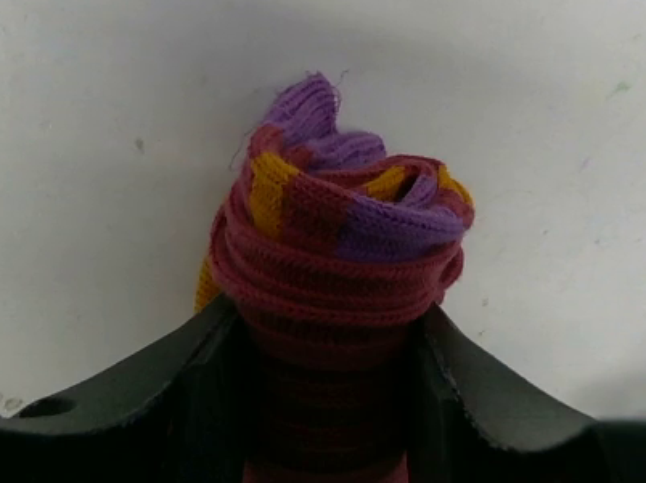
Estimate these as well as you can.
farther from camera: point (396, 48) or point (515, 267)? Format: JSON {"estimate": "point (515, 267)"}
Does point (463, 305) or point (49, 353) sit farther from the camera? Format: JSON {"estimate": "point (463, 305)"}
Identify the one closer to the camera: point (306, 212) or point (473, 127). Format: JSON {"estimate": "point (306, 212)"}
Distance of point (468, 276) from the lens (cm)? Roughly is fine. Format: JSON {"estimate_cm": 23}
